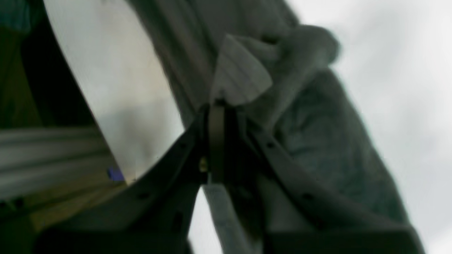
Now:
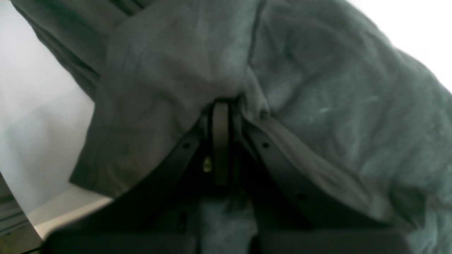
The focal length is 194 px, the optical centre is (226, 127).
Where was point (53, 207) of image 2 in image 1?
[127, 170]
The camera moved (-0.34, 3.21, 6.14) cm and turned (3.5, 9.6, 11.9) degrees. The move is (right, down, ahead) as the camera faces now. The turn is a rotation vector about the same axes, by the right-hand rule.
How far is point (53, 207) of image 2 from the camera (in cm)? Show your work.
In image 1: (127, 170)
Lens distortion: small
Corrected for the turn = (127, 170) rotated by (-3.5, -9.6, -11.9) degrees = (94, 214)
Shift in x = 94 - 53 = 41 px
Pixels from centre = 94 - 226 = -132 px
Depth = (focal length · move right - pixels from centre · move ahead) / shift = (194 · (-0.34) - (-132) · 6.14) / 41 = (-65.96 - (-810.48)) / 41 = 744.52 / 41 = 18.2 cm
